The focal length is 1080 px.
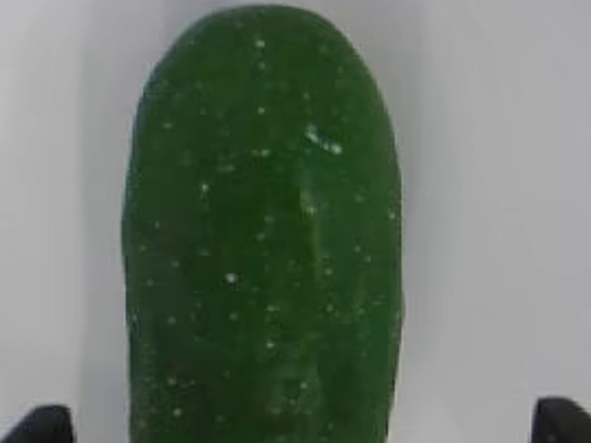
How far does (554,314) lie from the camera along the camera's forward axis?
0.19 meters

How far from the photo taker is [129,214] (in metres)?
0.17

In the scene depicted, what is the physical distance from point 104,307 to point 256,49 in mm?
71

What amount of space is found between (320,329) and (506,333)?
5.1cm

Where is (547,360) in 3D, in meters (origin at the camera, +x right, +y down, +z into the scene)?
(0.046, 0.025, 0.195)

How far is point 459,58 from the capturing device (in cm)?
18.6

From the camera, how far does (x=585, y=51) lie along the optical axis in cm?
18.3

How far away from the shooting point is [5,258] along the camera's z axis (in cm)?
20.7

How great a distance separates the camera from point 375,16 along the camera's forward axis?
7.34 inches

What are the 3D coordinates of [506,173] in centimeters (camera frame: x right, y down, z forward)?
(3.7, -0.8, 18.9)

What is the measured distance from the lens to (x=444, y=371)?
198 millimetres

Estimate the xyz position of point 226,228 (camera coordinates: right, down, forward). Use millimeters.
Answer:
(-10, 1, 154)

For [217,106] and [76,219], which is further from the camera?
[76,219]

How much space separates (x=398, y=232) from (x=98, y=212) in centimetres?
6.6

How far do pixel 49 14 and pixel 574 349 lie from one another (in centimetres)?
11.2

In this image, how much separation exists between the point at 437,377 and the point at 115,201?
68 mm

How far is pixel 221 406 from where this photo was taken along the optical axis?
6.13 inches

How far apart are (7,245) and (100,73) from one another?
0.04 metres

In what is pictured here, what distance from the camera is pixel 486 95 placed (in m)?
0.19
